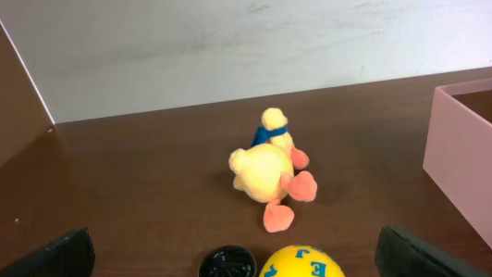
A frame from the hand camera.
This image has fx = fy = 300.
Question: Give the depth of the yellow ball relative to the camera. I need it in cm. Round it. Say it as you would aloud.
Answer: Twenty-one centimetres

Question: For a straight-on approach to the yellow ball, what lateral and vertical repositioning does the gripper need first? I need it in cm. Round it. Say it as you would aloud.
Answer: Five centimetres right, then eleven centimetres down

